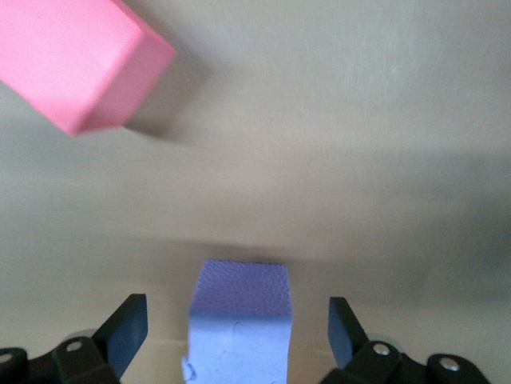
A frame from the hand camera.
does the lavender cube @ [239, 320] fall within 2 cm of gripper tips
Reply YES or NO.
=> YES
